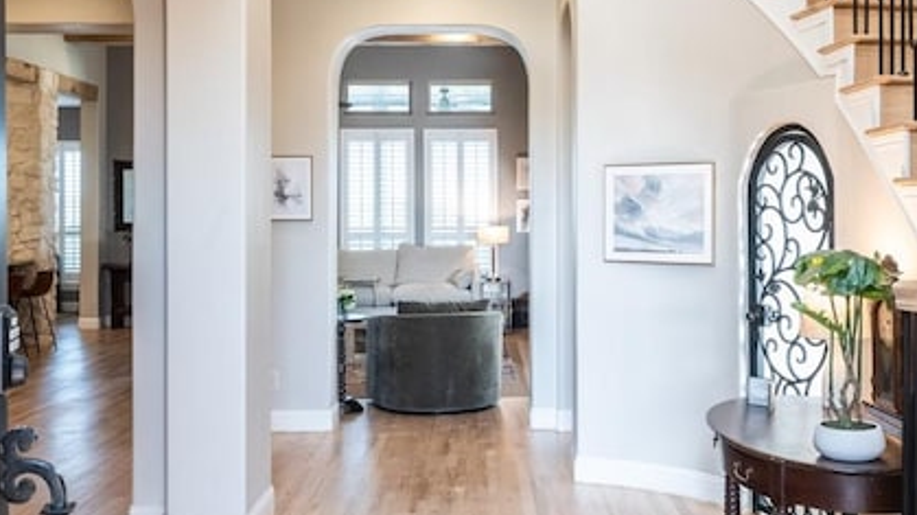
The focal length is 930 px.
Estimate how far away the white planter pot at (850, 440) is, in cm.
281.1
